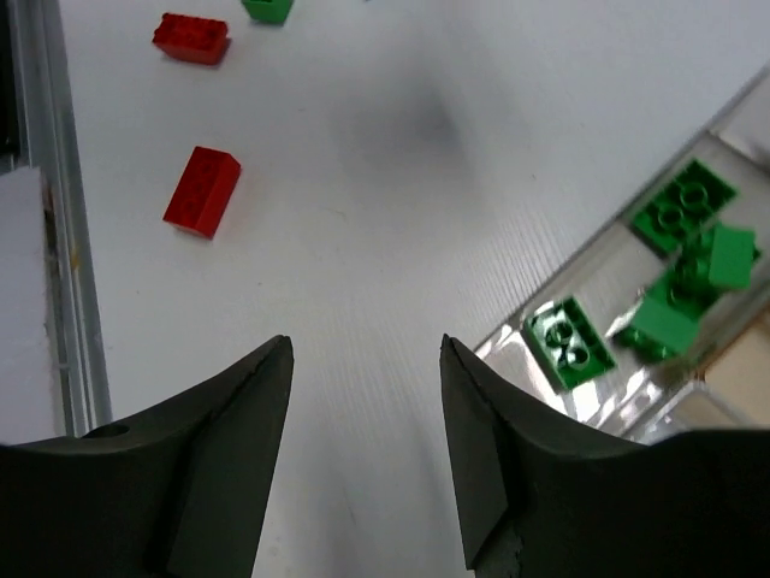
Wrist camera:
Input: Cutting a strip off one side of this photo to lose the small red studded plastic brick at pixel (212, 171) but keep the green lego at pixel (566, 343), which side should I cut, left or right?
Output: Left.
Input: Which side of the green brick at pixel (658, 331), left or right from the camera's view, is nearer to the small red studded plastic brick at pixel (212, 171) for a hand to reach in?
Output: Left.
